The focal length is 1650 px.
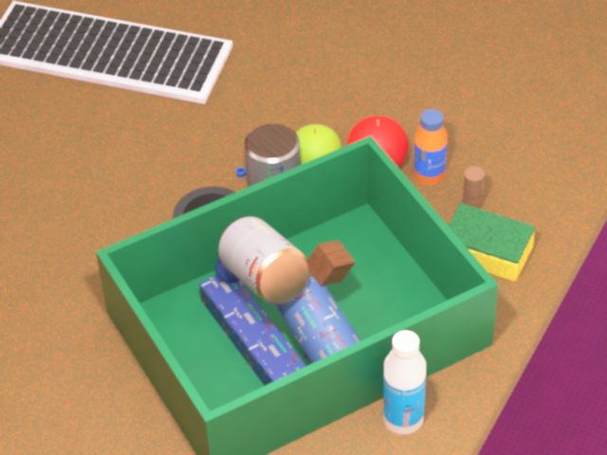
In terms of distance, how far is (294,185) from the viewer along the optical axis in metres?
2.147

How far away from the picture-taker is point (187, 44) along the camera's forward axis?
8.078ft

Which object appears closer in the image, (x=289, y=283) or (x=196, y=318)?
(x=289, y=283)

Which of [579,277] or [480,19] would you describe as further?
[579,277]

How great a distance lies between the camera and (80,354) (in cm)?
209.5

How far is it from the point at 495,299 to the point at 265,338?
0.290 meters

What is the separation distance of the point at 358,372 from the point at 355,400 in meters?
0.054

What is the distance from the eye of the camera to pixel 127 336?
81.88 inches

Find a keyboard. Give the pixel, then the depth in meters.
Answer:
[111,51], 2.455 meters

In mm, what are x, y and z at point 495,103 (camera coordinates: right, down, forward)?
(278, -179, 2384)

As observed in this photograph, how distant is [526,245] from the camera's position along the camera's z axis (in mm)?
2149

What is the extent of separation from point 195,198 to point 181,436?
14.85 inches

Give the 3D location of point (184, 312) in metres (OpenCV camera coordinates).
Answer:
(-0.154, 0.110, 2.134)

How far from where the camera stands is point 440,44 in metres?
2.473

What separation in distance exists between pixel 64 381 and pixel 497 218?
604 mm

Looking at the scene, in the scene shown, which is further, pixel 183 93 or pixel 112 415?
pixel 183 93

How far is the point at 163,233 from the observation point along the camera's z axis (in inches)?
81.81

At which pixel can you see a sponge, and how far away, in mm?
[494,240], 2153 mm

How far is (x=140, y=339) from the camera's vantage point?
2.017 m
